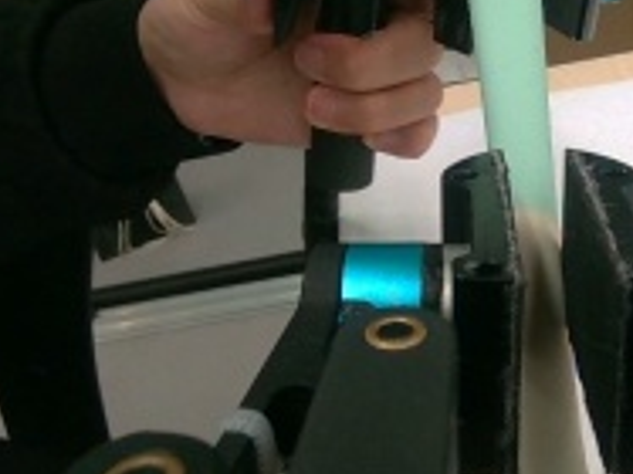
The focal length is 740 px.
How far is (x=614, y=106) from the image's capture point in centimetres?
47.2

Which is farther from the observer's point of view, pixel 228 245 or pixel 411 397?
pixel 228 245

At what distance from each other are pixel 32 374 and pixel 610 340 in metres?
0.49

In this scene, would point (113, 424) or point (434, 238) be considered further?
point (113, 424)

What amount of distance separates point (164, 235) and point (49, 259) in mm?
1287

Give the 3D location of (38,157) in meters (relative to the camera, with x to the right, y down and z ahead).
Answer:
(-0.118, -0.036, 0.347)

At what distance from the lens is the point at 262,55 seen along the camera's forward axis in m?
0.29

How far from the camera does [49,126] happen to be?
0.34m

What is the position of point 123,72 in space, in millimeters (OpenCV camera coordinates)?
(-78, -68, 320)

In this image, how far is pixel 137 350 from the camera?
1.43 m

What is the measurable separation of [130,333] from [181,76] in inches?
48.41

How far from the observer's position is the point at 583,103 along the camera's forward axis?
0.49 metres

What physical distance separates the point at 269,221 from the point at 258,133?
54.28 inches

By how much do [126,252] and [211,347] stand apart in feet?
1.43

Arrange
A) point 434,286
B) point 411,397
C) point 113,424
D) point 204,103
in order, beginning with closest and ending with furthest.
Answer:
point 411,397 < point 434,286 < point 204,103 < point 113,424

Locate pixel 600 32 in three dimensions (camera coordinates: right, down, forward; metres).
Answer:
(0.721, -0.523, 1.758)

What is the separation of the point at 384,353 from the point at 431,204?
1.186 ft

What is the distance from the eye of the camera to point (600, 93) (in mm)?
494

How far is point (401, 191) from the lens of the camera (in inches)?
17.40

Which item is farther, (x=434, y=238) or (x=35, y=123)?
(x=434, y=238)

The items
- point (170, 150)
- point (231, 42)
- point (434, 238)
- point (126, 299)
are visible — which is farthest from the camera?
point (126, 299)

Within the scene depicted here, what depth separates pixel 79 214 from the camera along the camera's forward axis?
376 millimetres

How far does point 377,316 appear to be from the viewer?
2.78 inches
